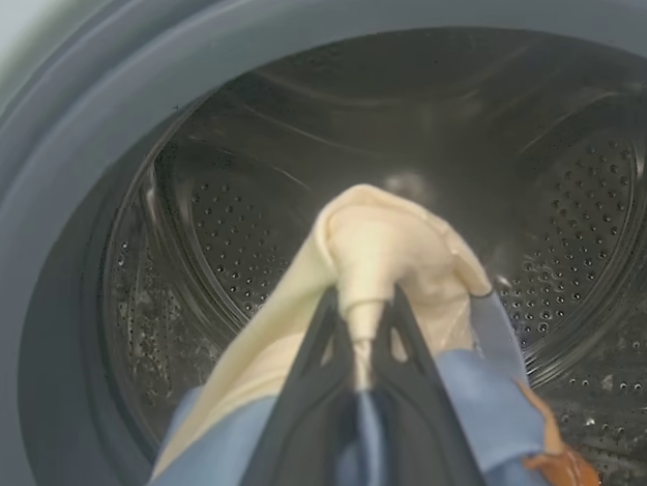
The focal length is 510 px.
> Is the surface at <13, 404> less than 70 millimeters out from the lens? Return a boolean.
false
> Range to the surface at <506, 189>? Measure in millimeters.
468 millimeters
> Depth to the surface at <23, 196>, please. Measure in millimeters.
134 millimeters
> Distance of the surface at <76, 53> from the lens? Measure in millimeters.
124 millimeters
